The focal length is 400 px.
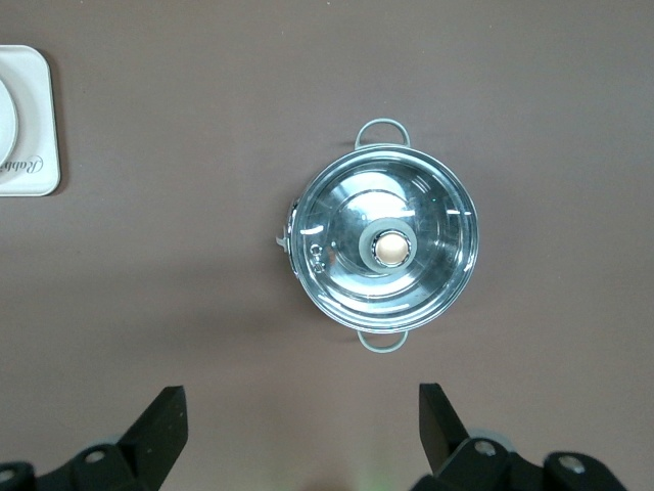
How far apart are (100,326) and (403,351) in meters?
0.503

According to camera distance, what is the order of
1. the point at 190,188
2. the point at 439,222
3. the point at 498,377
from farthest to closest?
1. the point at 498,377
2. the point at 190,188
3. the point at 439,222

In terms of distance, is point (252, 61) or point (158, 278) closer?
point (252, 61)

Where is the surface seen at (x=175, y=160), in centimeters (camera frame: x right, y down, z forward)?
(-24.0, -13.5, 61.3)

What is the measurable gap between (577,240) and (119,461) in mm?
708

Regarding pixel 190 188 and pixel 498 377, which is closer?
pixel 190 188

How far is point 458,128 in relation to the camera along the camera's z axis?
2.005 feet

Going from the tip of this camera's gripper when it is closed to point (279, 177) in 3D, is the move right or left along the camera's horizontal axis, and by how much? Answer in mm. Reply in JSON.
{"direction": "left", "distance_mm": 68}

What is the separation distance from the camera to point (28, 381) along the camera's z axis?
65.7 cm

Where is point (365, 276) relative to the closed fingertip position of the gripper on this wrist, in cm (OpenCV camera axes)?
(6.5, -1.5, 43.6)

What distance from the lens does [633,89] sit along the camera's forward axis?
0.605 m

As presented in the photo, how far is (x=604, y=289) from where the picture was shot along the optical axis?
2.130ft

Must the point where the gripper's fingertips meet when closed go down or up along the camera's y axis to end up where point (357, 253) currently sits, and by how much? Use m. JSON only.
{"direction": "up", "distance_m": 0.051}

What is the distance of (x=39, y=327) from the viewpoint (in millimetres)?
647

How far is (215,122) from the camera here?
1.989ft

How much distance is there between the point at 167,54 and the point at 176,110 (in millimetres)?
83

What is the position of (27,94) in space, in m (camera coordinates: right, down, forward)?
(-0.454, -0.229, 0.589)

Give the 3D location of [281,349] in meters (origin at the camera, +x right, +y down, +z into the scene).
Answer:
(-0.080, 0.170, 0.657)

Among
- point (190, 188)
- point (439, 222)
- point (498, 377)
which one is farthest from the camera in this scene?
point (498, 377)

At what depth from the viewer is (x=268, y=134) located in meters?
0.610

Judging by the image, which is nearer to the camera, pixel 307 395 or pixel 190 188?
pixel 190 188

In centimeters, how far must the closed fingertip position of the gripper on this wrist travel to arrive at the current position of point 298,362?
51.6

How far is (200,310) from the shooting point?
647 mm

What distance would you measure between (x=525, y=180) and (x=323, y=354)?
0.430m

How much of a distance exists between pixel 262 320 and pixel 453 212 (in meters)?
0.345

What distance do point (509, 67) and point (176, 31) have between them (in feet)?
1.663

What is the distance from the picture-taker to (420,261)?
1.919 ft
